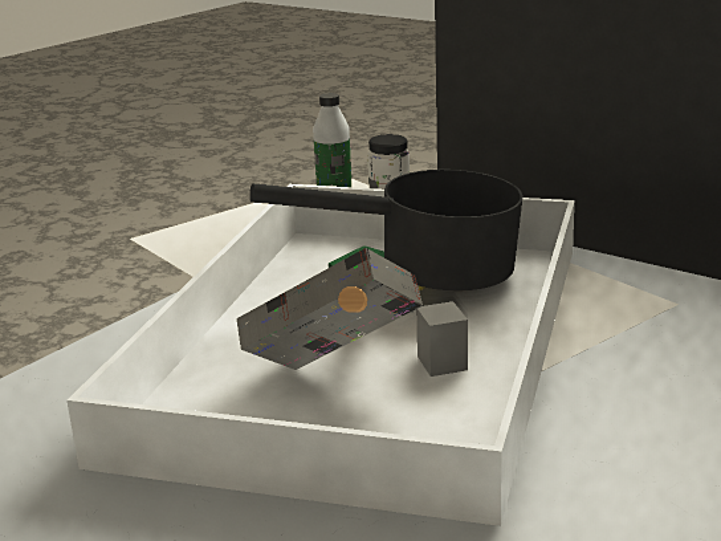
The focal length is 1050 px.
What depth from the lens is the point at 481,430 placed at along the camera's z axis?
102.5 centimetres

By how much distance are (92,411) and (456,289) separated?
1.547 ft

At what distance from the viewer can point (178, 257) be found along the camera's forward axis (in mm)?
1460

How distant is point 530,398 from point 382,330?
0.237 meters

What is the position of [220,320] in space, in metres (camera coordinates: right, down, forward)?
(-0.167, 0.060, 1.271)

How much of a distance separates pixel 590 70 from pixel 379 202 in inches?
19.45

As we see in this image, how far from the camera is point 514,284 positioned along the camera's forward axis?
52.23 inches

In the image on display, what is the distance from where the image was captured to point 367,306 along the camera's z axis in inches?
41.57

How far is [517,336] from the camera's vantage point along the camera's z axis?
1200 millimetres

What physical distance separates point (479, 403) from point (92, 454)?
0.380 metres

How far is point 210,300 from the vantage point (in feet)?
4.086

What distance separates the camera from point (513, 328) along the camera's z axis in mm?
1218

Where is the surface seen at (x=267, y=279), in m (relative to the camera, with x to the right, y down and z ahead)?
(-0.121, 0.011, 1.375)

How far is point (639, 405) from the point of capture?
105.9 centimetres

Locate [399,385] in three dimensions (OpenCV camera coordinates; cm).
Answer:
(4.1, 12.1, 111.1)

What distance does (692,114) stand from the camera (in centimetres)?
149.2

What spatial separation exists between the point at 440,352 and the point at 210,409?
0.809ft
